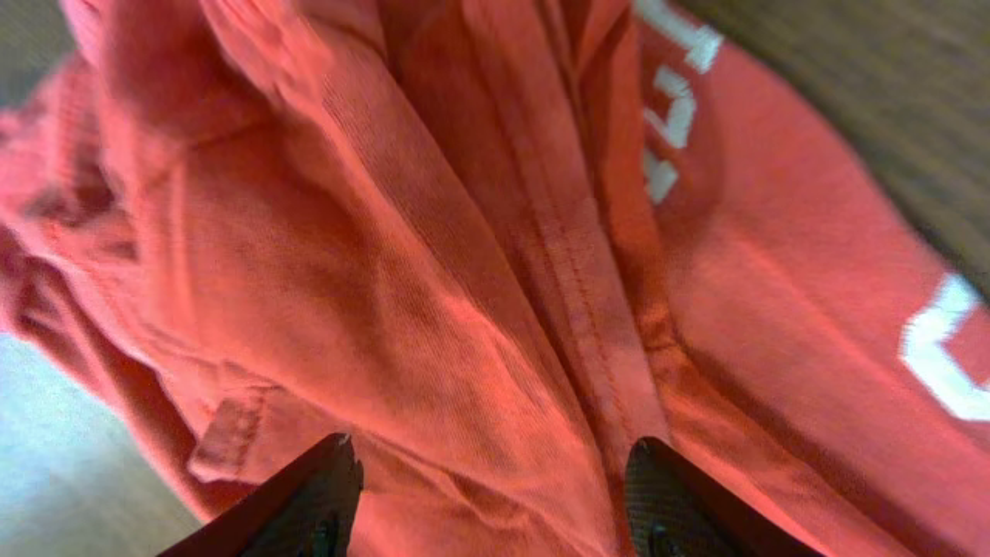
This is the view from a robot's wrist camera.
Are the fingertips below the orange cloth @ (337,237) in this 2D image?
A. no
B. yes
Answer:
B
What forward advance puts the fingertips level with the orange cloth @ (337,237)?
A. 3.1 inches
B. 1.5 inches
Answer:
B
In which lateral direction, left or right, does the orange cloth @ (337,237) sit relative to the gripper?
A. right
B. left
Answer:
B
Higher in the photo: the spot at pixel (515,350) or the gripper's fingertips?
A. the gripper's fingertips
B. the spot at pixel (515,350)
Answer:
B
